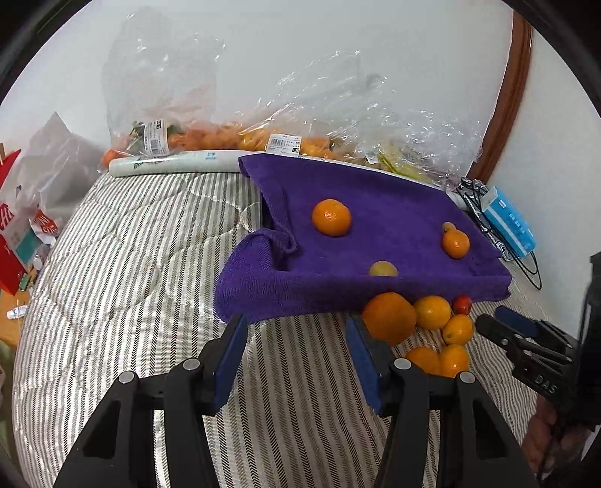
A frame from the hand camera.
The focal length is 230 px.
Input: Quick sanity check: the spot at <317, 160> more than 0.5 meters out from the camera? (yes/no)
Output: no
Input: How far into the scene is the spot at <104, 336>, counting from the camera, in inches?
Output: roughly 5.0 inches
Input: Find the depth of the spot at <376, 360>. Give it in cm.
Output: roughly 8.0 centimeters
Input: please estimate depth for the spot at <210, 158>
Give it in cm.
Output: roughly 28.4 centimeters
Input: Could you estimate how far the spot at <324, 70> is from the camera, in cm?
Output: roughly 29.3 centimeters
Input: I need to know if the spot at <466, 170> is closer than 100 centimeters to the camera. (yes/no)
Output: yes
